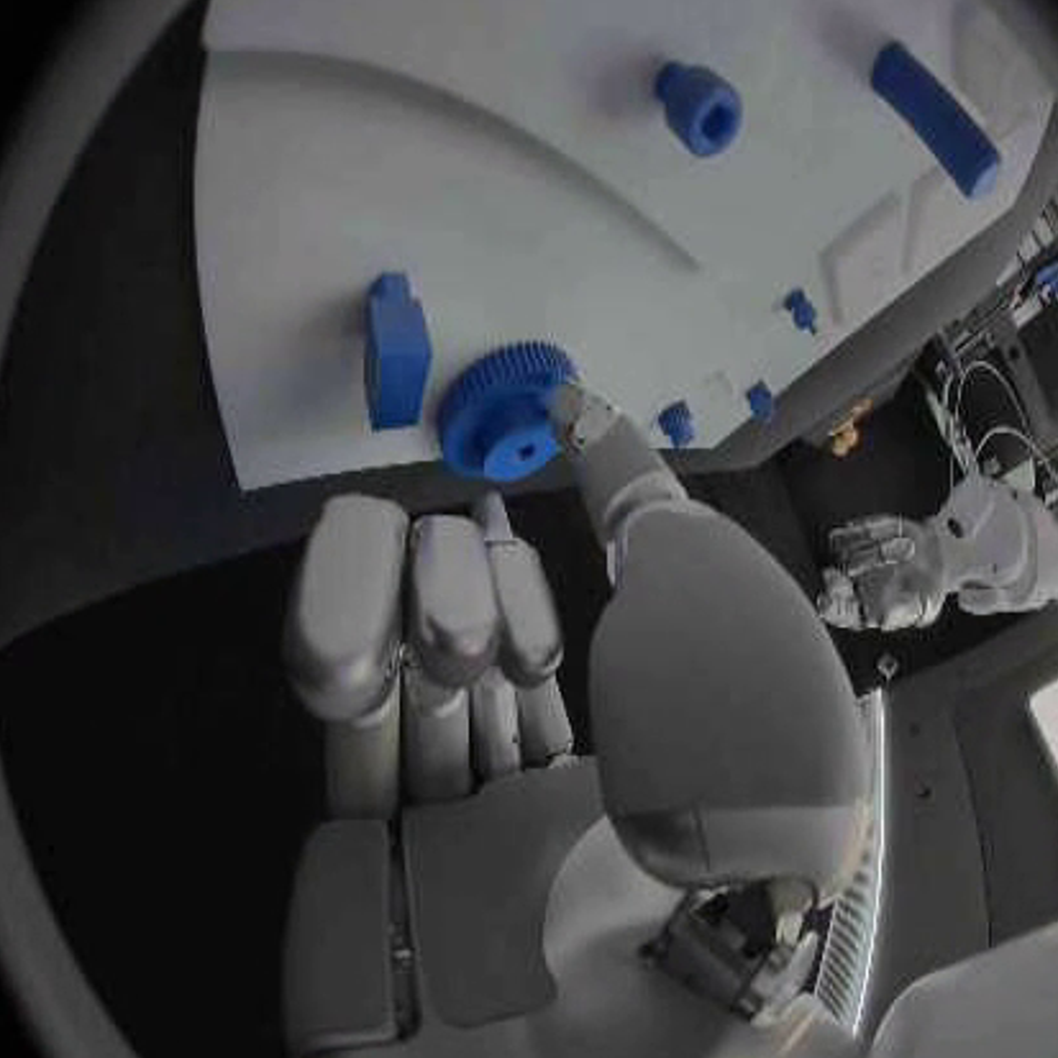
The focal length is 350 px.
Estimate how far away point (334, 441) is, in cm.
10.6
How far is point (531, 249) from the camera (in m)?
0.08
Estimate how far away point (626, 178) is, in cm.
6.7
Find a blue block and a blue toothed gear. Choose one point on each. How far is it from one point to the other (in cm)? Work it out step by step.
Blue block: at (398, 354), depth ≈ 6.2 cm
Blue toothed gear: at (505, 413), depth ≈ 12.0 cm
Gap across the image ≈ 1.4 cm
Depth gap = 12.0 − 6.2 = 5.8 cm
Distance = √(gap across the image² + depth gap²) = √(1.4² + 5.8²) = 6.0 cm
